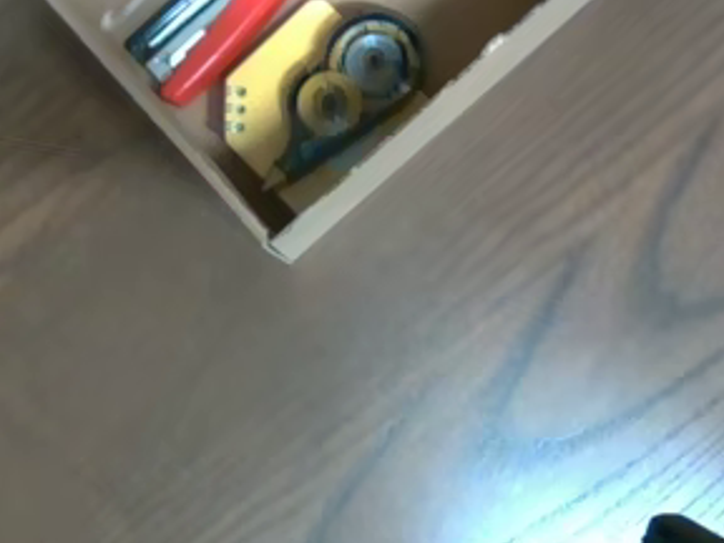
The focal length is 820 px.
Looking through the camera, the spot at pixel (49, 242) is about 38.9 cm away.
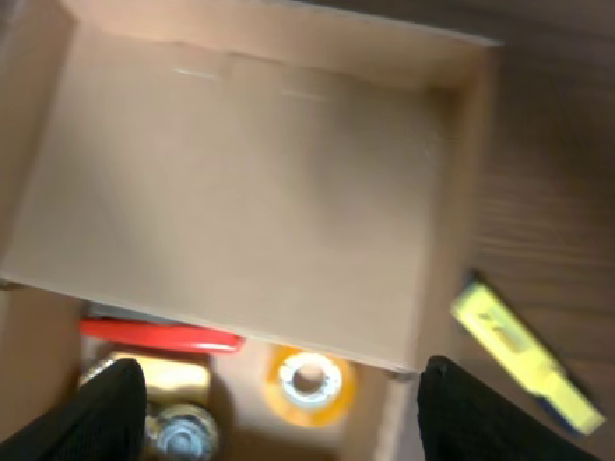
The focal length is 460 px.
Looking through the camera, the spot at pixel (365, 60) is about 20.6 cm away.
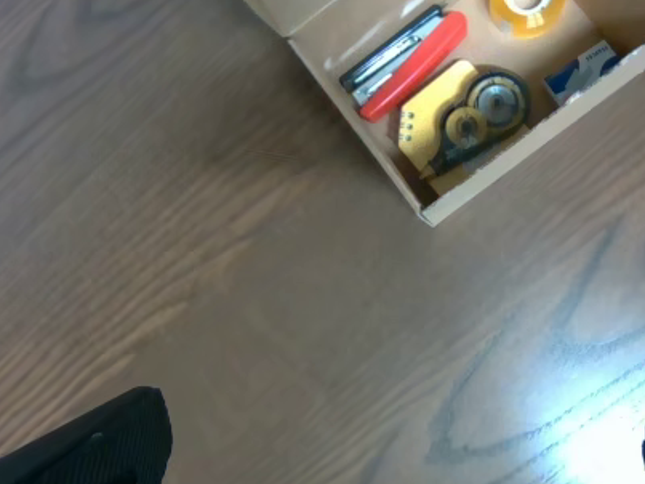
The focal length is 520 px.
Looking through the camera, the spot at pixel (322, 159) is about 41.1 cm away.
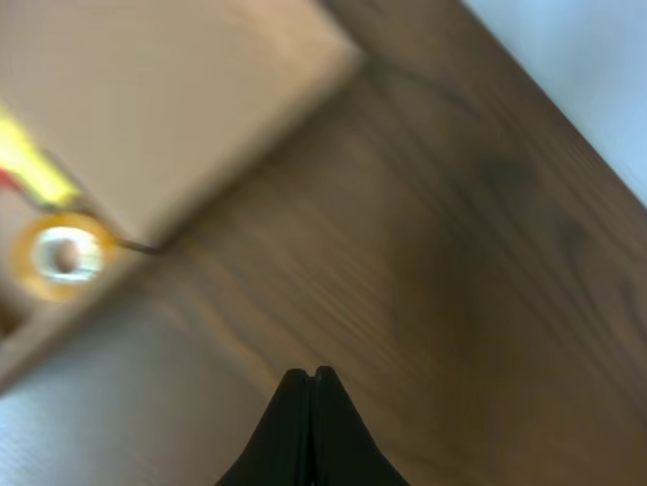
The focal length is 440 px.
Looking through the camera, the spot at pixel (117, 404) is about 28.0 cm away.
